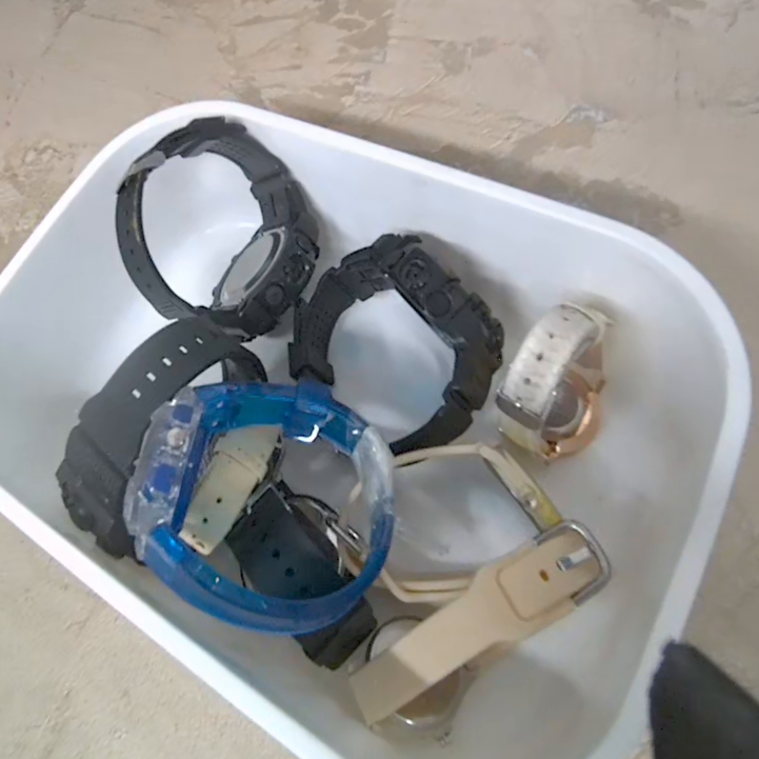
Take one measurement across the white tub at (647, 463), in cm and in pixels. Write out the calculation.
Actual span ≈ 16.9 cm
Opposite edges: (194, 672), (560, 204)
Apparent span = sqrt((560 - 194)^2 + (672 - 204)^2) = 594 px
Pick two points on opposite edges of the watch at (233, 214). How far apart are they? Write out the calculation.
Actual span ≈ 7.8 cm
Opposite edges: (148, 300), (283, 165)
Apparent span = sqrt((283 - 148)^2 + (300 - 165)^2) = 191 px
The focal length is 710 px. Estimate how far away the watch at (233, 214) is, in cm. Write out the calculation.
Depth = focal length * actual span / apparent span = 710 * 7.8 / 191 = 29.0 cm
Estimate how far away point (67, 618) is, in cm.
27.4
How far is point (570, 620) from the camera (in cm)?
22.9
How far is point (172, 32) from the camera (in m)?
0.441
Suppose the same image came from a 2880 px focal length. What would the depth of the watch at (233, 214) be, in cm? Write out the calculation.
Depth = focal length * actual span / apparent span = 2880 * 7.8 / 191 = 117.6 cm
